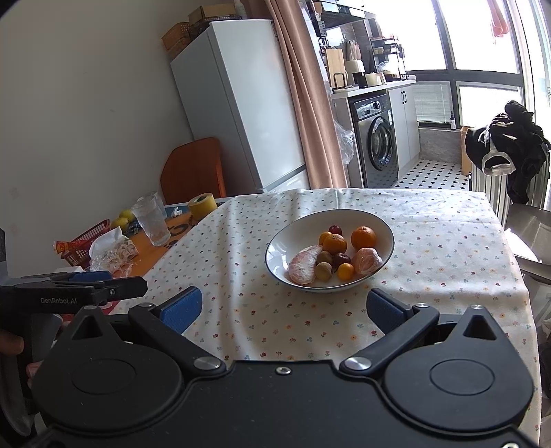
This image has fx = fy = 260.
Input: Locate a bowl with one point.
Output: (276, 253)
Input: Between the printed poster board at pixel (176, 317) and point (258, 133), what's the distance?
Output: There isn't a printed poster board in this view.
